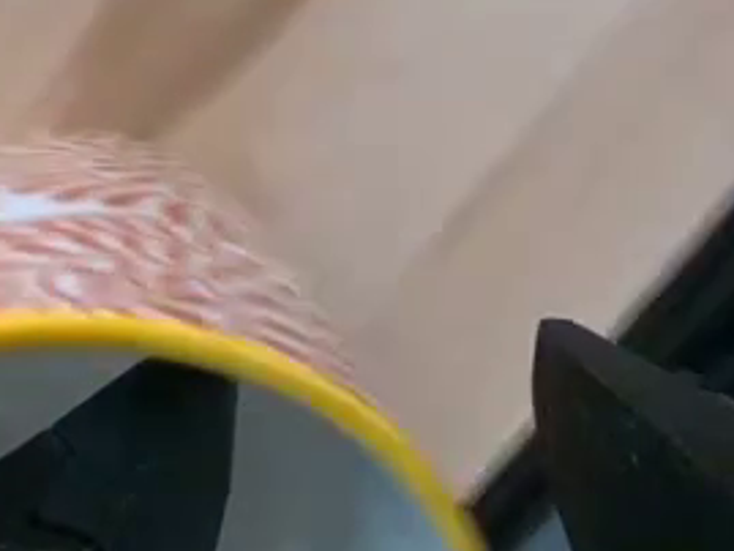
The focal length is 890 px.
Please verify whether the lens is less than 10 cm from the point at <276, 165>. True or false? false
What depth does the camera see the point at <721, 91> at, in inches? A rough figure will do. approx. 8 in
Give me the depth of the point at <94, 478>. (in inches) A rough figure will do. approx. 3 in
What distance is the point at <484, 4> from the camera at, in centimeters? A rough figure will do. approx. 17 cm
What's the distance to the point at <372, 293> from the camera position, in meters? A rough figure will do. approx. 0.19 m
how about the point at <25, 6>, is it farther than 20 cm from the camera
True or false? false
